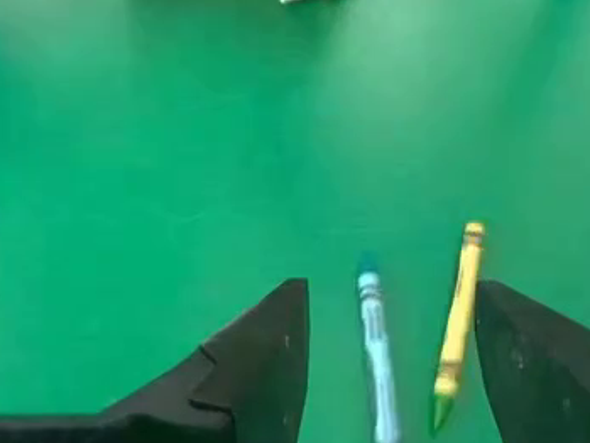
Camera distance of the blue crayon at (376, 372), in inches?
~8.2 inches

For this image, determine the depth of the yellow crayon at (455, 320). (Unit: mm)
~217 millimeters

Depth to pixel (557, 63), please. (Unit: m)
~0.301 meters

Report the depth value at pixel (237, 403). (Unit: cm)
~6.2 centimeters

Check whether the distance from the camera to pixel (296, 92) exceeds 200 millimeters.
yes

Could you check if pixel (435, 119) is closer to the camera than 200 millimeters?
no

